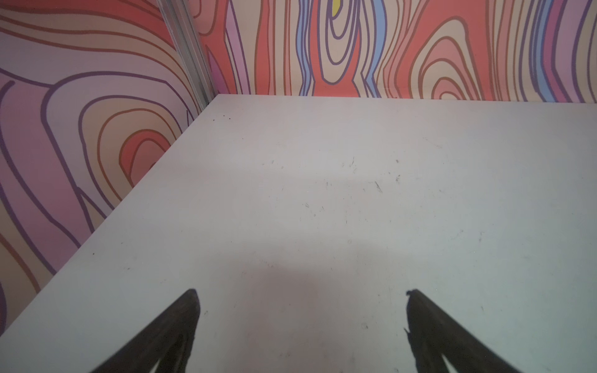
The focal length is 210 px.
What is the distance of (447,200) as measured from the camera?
22.4cm

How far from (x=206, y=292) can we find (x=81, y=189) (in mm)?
208

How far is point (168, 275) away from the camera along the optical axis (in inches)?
7.55

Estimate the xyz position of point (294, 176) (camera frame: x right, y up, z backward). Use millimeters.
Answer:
(-5, 9, -264)

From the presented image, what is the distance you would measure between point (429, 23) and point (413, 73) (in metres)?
0.068

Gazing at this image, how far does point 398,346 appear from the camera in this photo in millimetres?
147

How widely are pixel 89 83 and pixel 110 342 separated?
270mm

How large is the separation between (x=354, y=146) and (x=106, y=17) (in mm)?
362

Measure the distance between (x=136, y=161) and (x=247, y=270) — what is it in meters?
0.254

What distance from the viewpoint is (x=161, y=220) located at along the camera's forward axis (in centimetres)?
23.3

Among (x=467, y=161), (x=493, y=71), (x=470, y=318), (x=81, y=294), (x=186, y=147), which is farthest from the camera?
(x=493, y=71)

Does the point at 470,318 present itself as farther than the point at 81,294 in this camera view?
No

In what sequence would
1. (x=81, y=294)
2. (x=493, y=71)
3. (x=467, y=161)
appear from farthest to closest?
(x=493, y=71)
(x=467, y=161)
(x=81, y=294)

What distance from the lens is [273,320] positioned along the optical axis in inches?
6.41

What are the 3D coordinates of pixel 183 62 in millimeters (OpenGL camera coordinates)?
(-216, 211, -391)

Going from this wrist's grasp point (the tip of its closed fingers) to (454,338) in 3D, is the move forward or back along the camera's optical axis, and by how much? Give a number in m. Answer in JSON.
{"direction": "back", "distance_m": 0.029}

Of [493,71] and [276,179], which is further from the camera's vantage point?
[493,71]

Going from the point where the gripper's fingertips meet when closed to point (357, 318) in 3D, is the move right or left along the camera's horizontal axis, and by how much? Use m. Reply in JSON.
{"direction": "right", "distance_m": 0.045}

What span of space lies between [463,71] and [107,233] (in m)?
0.556

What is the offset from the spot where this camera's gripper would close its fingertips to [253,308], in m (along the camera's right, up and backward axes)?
(-0.037, -0.044, -0.074)

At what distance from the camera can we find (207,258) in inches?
7.87

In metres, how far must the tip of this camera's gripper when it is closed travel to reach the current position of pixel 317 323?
0.082

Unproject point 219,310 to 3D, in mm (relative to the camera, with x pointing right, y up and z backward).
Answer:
(-64, -97, -170)

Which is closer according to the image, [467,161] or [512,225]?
[512,225]

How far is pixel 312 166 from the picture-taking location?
0.273 metres

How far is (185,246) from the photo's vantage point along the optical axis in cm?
21.0

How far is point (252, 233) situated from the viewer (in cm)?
21.4
